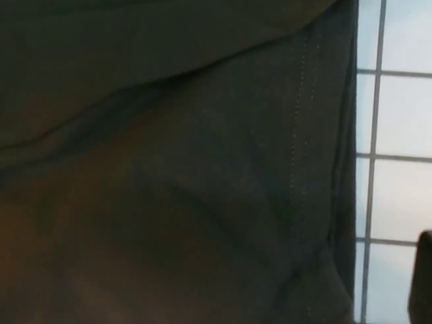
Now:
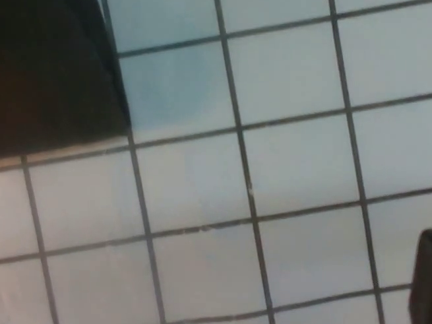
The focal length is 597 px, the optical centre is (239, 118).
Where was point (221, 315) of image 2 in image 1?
out of view
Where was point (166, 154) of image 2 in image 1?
out of view
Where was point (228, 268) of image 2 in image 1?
out of view
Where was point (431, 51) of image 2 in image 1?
out of view
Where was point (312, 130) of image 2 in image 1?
out of view
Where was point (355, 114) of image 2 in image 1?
out of view
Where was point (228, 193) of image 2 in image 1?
out of view
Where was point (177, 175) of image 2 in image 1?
out of view
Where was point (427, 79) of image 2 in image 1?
out of view
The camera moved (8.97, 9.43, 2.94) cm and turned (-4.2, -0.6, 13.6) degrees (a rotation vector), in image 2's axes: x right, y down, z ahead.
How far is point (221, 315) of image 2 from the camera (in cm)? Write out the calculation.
Same point in image 1: out of view, so can't triangulate
Depth ~ 26.2 cm
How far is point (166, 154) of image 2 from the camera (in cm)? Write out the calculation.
Same point in image 1: out of view, so can't triangulate
Depth ~ 25.7 cm
